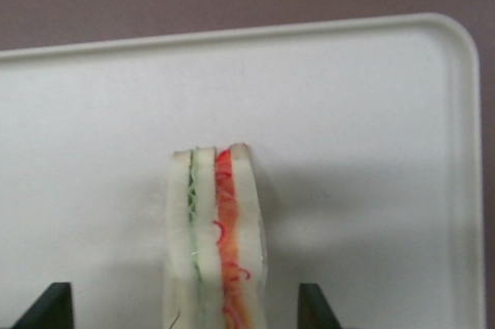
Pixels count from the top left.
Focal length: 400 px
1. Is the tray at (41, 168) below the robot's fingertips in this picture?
no
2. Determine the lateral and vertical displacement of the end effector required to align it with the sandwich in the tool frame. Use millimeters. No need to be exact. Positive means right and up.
(11, 4)
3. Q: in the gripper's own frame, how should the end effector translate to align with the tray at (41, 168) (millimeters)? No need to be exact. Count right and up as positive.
(-98, 34)
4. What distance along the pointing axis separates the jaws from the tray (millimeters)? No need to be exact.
92
